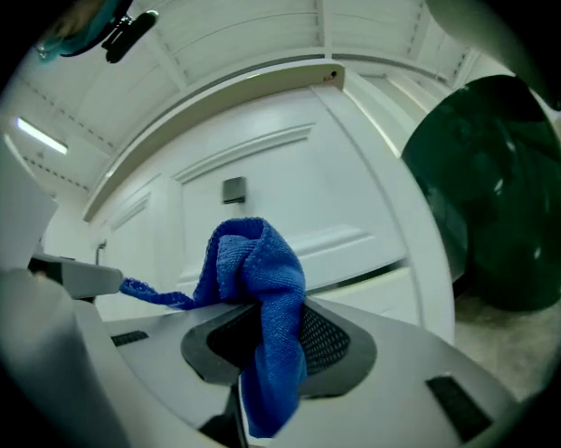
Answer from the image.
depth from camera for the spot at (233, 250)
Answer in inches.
The spot at (233, 250) sits about 3.3 inches away.
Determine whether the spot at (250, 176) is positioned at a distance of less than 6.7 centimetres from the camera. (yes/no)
No
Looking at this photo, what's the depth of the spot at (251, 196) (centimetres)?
15.3 centimetres or so.
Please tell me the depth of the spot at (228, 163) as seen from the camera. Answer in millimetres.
The depth is 169 millimetres.
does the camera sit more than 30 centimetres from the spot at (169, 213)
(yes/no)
No
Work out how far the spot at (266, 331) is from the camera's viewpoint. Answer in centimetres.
It's 7.9 centimetres away.
